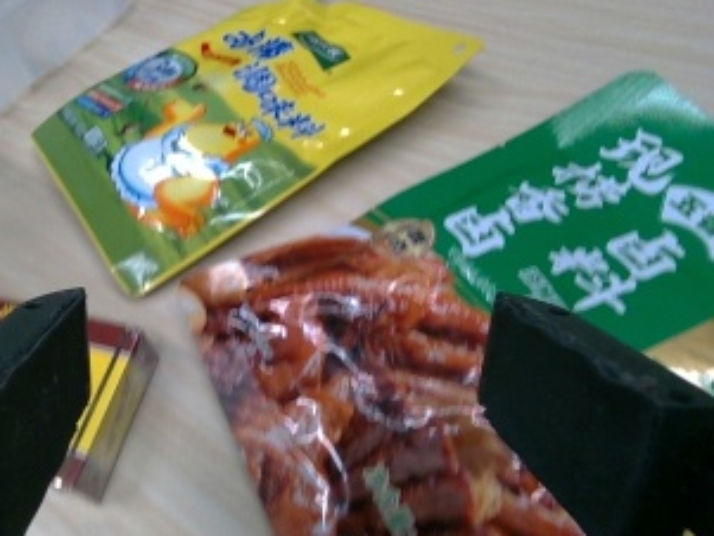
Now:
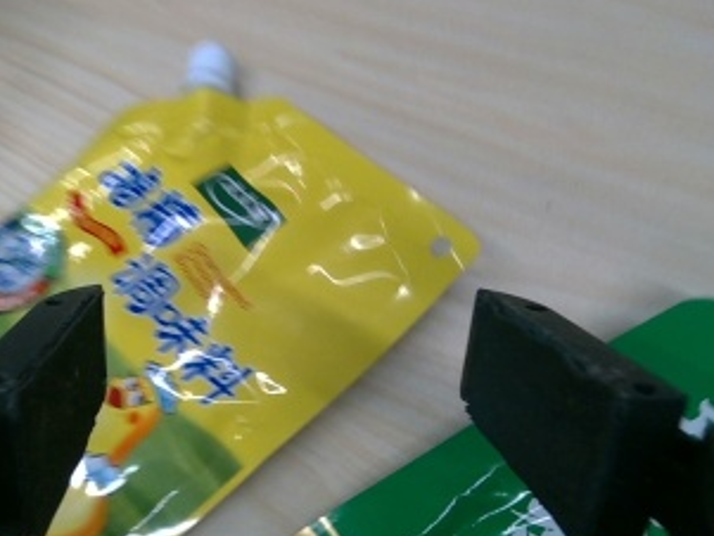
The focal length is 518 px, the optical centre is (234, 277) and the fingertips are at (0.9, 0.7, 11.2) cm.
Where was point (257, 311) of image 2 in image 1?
[329, 98]
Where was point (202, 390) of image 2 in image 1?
[290, 133]
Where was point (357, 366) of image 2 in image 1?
[396, 116]
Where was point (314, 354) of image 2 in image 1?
[367, 115]
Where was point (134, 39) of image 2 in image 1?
out of view
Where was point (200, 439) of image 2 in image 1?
[287, 156]
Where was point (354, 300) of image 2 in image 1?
[397, 84]
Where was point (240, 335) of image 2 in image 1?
[317, 109]
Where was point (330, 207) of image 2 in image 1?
[382, 48]
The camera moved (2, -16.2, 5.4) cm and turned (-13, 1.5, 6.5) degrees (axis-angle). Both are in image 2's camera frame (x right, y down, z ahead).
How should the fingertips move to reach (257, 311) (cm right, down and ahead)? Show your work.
Match in image 1: (329, 98)
Lens distortion: small
With the camera's turn undone = (329, 98) rotated by (13, -1.5, -6.5) degrees = (295, -57)
Disparity in y = -57 - 311 = -368 px
Pixels from centre = -57 - 277 = -334 px
Depth = (focal length × move down - pixels from centre × move ahead) / disparity = (518 × (-16.2) - (-334) × 5.4) / (-368) = (-8391.6 - (-1803.6)) / (-368) = -6588 / (-368) = 17.9 cm
Right of the camera = (x - centre x) × depth / focal length = (257 - 234) × 17.9 / 518 = 0.8 cm
Down from the camera = (y - centre y) × depth / focal length = (311 - 277) × 17.9 / 518 = 1.2 cm
From the fingertips = (right, down, depth) - fingertips = (0.8, 1.2, 17.9) - (0.9, 0.7, 11.2) = (-0.1, 0.5, 6.7) cm
Would the fingertips close on that exact spot? no
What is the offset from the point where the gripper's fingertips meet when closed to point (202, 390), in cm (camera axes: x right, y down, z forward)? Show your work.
Match in image 1: (290, 133)
Lens distortion: small
With the camera's turn undone = (290, 133) rotated by (13, -1.5, -6.5) degrees = (256, -9)
Disparity in y = -9 - 390 = -399 px
Pixels from centre = -9 - 277 = -286 px
Depth = (focal length × move down - pixels from centre × move ahead) / disparity = (518 × (-16.2) - (-286) × 5.4) / (-399) = (-8391.6 - (-1544.4)) / (-399) = -6847.2 / (-399) = 17.2 cm
Right of the camera = (x - centre x) × depth / focal length = (202 - 234) × 17.2 / 518 = -1.1 cm
Down from the camera = (y - centre y) × depth / focal length = (390 - 277) × 17.2 / 518 = 3.8 cm
From the fingertips = (right, down, depth) - fingertips = (-1.1, 3.8, 17.2) - (0.9, 0.7, 11.2) = (-2.0, 3.1, 6.0) cm
Would the fingertips close on that exact spot? no
